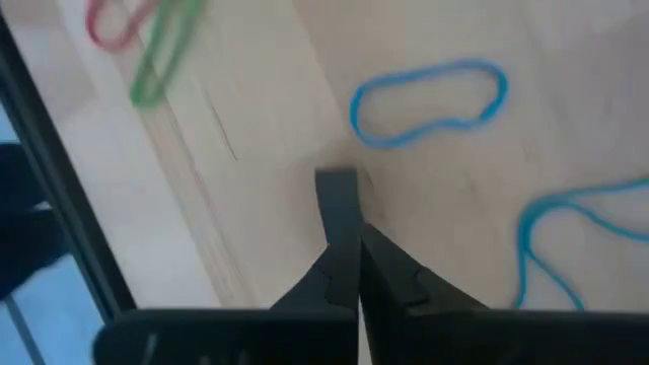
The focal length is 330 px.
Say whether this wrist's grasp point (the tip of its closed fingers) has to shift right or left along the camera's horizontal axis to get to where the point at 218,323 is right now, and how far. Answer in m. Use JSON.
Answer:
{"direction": "left", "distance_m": 0.021}

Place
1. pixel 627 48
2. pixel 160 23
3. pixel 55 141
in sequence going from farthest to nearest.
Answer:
pixel 55 141, pixel 160 23, pixel 627 48

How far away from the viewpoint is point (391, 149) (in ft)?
0.551

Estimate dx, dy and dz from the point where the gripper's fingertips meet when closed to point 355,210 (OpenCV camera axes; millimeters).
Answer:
(6, -4, 57)

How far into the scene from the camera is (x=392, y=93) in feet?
0.537

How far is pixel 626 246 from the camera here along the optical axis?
0.149 meters

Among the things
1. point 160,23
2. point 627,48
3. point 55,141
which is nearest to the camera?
point 627,48

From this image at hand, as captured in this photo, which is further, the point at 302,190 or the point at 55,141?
the point at 55,141

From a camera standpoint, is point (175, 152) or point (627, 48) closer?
point (627, 48)

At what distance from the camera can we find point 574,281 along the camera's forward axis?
0.513 feet

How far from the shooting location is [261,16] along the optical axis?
0.572ft

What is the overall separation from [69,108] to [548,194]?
0.287 metres

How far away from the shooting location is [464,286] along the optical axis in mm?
170

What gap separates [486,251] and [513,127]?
0.062m

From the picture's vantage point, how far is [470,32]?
15.1 cm

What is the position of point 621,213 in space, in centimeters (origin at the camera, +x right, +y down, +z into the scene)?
(13.4, 1.4, 14.7)

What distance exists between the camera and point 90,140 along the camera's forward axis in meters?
0.218

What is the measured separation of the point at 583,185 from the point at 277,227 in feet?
0.504

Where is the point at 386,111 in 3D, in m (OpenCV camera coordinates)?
(0.032, -0.035, 0.166)

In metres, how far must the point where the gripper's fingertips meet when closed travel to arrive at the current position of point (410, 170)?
0.071

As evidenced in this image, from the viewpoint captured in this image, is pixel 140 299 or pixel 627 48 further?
pixel 140 299

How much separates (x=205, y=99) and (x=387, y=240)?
14.9 cm

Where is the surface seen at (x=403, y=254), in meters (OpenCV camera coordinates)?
(0.019, 0.017, 0.078)

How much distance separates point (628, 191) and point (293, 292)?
0.164 meters

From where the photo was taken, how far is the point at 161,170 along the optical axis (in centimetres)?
20.7

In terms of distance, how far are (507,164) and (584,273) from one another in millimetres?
63

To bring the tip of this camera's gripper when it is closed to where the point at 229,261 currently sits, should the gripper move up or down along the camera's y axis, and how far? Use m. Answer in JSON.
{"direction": "down", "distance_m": 0.031}
